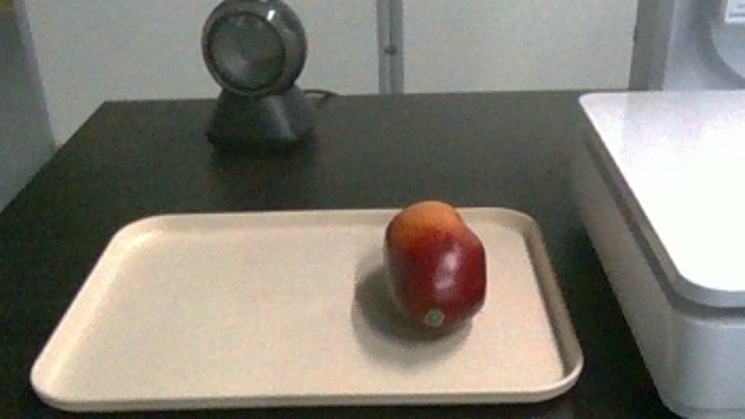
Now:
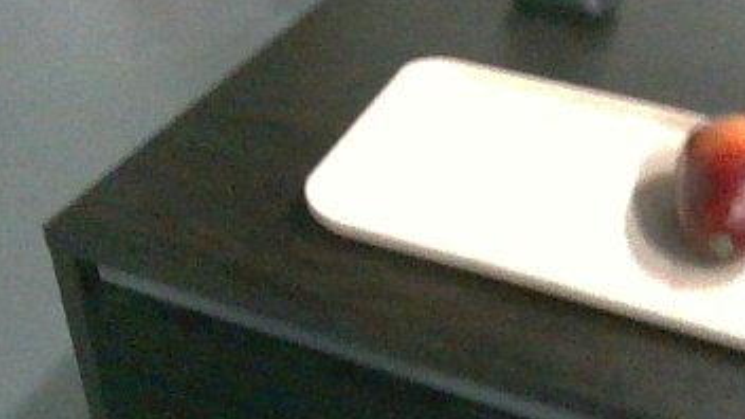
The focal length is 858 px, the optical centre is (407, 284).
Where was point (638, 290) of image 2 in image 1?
[375, 379]
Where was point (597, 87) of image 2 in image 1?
[306, 205]
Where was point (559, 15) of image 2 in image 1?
[258, 149]
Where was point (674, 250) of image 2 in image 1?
[398, 334]
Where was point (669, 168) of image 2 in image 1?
[379, 262]
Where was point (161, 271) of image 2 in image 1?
out of view
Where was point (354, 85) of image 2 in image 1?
[68, 262]
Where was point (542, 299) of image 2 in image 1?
[289, 415]
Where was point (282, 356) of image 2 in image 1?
out of view
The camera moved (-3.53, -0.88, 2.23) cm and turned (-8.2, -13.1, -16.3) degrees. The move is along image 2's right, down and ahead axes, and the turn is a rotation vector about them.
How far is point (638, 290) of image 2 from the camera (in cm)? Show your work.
In image 1: (375, 379)
Lens distortion: small
Corrected for the turn = (375, 379) rotated by (8.2, 13.1, 16.3) degrees = (562, 273)
Parallax in x = 562 - 638 = -76 px
Pixels from centre = 562 - 407 = 155 px
Depth = (focal length × move right - pixels from centre × move ahead) / parallax = (858 × (-3.53) - 155 × 2.23) / (-76) = (-3028.74 - 345.65) / (-76) = -3374.39 / (-76) = 44.4 cm
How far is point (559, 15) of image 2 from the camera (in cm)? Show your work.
In image 1: (258, 149)
Lens distortion: small
Corrected for the turn = (258, 149) rotated by (8.2, 13.1, 16.3) degrees = (514, 12)
Parallax in x = 514 - 559 = -45 px
Pixels from centre = 514 - 407 = 107 px
Depth = (focal length × move right - pixels from centre × move ahead) / parallax = (858 × (-3.53) - 107 × 2.23) / (-45) = (-3028.74 - 238.61) / (-45) = -3267.35 / (-45) = 72.6 cm
